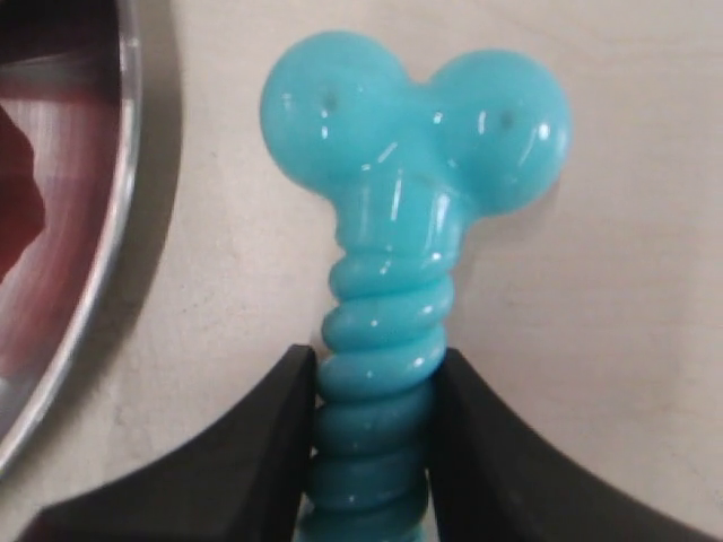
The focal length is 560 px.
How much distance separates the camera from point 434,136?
0.103 m

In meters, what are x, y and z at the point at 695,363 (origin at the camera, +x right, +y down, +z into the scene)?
(0.078, 0.027, 0.130)

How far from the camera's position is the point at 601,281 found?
0.432 ft

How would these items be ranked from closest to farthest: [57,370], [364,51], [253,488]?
[253,488] → [364,51] → [57,370]

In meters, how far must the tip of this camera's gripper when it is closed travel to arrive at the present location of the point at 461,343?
0.028

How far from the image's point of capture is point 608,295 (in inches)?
5.18

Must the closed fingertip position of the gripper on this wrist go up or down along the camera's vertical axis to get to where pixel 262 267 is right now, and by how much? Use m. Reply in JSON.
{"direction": "up", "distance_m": 0.029}

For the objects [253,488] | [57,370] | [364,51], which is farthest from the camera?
[57,370]

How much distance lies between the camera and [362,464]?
0.098 meters

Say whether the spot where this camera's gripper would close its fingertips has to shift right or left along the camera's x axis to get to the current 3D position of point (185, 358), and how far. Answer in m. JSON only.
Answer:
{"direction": "left", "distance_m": 0.044}

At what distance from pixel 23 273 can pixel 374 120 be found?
91mm

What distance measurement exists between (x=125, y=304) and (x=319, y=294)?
47 millimetres

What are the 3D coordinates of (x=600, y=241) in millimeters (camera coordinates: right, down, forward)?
(57, -2, 132)

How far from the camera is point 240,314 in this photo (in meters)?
0.134

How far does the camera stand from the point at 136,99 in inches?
5.03

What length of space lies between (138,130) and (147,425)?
6.9 centimetres

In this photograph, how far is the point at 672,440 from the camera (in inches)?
5.11

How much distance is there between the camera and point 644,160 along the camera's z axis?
5.22 inches

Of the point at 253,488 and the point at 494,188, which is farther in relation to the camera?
the point at 494,188

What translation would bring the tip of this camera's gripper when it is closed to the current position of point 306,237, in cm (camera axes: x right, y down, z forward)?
(-1.5, -3.6, 1.5)

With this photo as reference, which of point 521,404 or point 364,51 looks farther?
point 521,404

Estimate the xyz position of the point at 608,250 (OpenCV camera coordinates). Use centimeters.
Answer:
(5.8, 0.1, 13.2)

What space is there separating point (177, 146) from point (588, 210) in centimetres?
10.0

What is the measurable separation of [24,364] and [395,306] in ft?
0.293

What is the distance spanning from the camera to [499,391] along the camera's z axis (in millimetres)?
131
